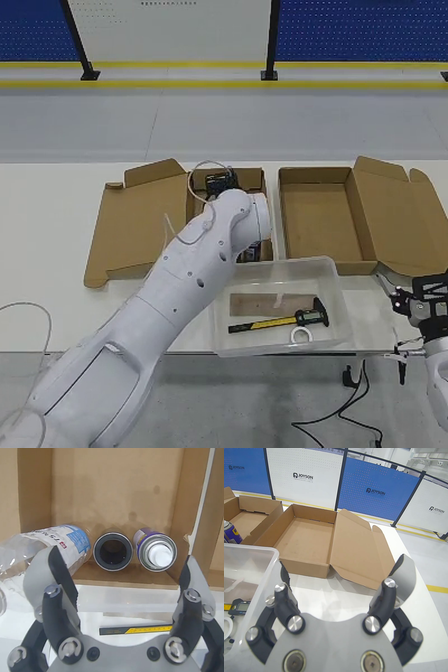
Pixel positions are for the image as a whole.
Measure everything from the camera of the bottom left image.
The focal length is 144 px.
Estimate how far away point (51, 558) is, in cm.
10.0
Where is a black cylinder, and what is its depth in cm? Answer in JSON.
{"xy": [113, 551], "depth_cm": 19.6}
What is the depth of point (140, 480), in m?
0.23
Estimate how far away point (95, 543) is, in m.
0.18
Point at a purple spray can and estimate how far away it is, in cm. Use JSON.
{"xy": [157, 553], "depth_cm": 14.8}
